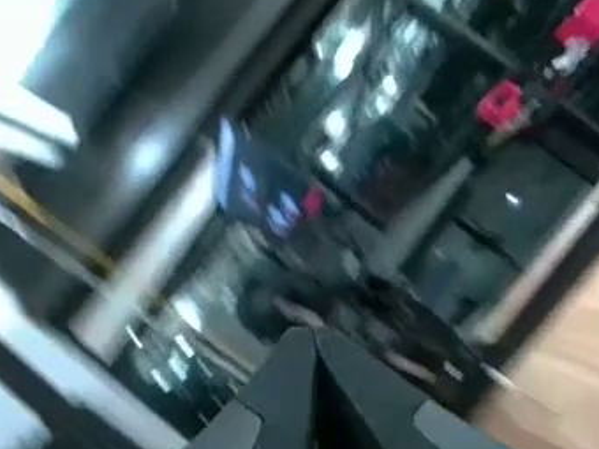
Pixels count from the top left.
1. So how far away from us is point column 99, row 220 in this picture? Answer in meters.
3.710
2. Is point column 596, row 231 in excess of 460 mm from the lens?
Yes
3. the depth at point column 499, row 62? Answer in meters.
3.778
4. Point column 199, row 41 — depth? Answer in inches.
145.6
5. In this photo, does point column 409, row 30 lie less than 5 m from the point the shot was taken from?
Yes
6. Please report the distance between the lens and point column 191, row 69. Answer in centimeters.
370.7
